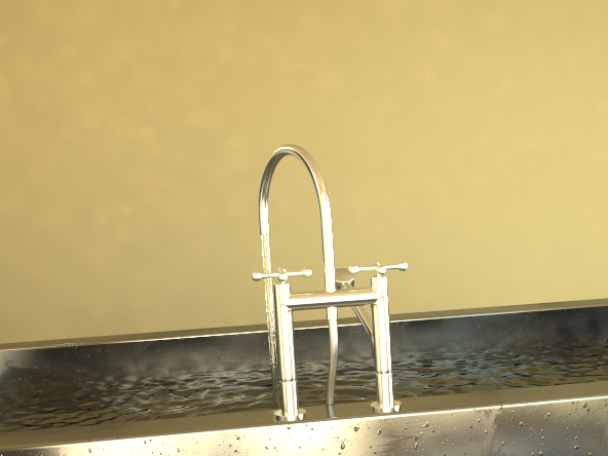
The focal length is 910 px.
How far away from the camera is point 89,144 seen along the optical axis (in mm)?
4778

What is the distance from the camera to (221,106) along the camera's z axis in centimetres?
480

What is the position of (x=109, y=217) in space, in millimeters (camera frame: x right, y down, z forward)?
(-998, -52, 4799)

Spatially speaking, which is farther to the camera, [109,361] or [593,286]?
[593,286]

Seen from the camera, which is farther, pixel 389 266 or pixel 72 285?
pixel 72 285

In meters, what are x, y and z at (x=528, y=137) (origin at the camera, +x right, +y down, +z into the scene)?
(1.21, -0.49, 4.88)

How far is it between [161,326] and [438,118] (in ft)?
6.00

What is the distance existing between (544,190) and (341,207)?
1.12m

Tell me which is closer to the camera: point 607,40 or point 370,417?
point 370,417

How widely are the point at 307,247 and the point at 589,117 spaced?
1684mm

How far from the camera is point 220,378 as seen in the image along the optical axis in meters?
2.41

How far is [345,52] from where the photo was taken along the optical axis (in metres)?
4.81

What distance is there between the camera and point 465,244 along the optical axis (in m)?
4.89

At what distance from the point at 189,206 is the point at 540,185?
1887 millimetres

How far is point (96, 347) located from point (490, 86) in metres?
3.06

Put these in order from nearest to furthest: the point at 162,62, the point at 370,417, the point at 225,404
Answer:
the point at 370,417, the point at 225,404, the point at 162,62

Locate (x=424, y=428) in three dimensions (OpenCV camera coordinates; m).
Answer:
(0.20, 0.34, 1.50)

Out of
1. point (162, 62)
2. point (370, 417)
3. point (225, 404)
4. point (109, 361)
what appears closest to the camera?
point (370, 417)

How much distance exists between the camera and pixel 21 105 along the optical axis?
475 centimetres

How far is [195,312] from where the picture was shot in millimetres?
4844

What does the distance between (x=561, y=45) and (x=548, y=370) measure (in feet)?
10.0

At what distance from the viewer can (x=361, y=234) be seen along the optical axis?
16.0ft

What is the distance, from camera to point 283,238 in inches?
191
